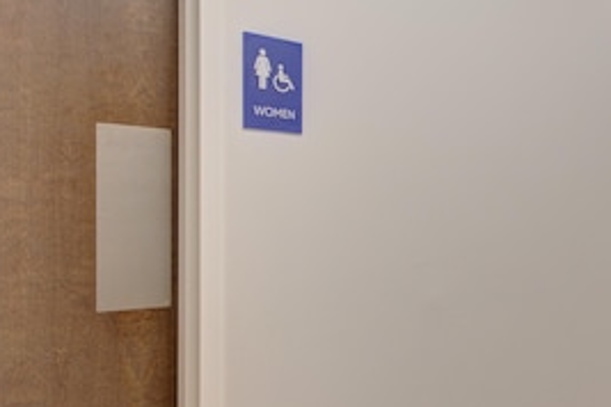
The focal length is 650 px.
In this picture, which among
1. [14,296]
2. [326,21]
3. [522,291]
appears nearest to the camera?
[14,296]

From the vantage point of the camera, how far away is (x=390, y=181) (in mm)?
1878

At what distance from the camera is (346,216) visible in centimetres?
180

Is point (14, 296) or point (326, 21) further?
point (326, 21)

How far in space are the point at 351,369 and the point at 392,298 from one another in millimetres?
235

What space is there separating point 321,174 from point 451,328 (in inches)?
25.9

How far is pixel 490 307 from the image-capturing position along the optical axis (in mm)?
2065

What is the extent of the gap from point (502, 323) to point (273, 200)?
0.93 meters

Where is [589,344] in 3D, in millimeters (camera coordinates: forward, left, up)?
(2319, -1098, -546)

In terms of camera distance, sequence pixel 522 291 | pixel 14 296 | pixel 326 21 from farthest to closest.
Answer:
pixel 522 291 → pixel 326 21 → pixel 14 296

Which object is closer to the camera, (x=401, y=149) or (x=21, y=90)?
(x=21, y=90)

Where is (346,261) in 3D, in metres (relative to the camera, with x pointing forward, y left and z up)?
(1.80, -0.13, -0.16)

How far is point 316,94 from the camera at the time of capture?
1.78 metres

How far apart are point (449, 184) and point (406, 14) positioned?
524 mm

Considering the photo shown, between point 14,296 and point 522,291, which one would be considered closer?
point 14,296

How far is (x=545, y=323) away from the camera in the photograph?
2.19 meters

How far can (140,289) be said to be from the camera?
5.38 ft

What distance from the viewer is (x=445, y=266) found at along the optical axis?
6.47 feet

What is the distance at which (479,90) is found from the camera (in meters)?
2.08

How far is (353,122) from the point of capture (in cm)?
183

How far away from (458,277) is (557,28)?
103 centimetres

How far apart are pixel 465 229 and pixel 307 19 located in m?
0.79

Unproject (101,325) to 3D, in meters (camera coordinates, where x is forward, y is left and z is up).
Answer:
(1.60, 0.44, -0.28)
